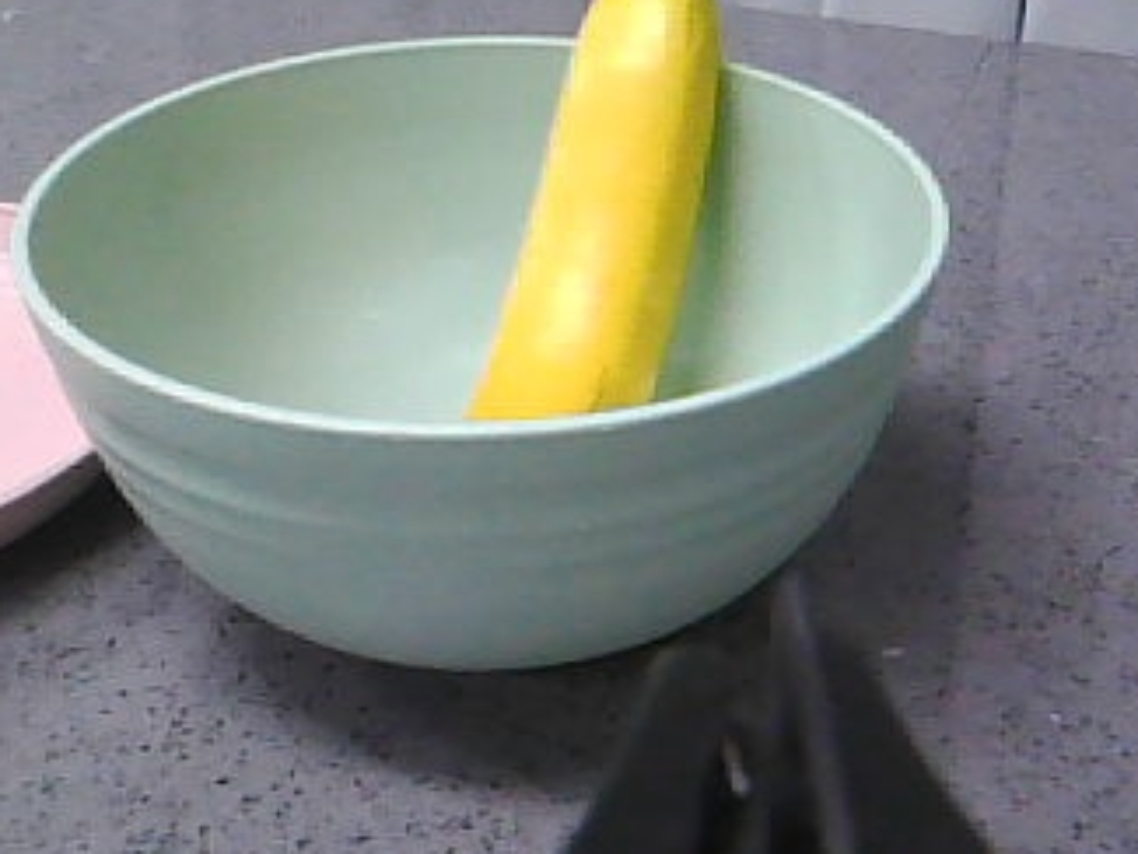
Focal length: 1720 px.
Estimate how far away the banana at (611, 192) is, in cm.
42.7
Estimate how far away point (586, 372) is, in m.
0.40
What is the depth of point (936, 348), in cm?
52.5
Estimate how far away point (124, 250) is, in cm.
40.0
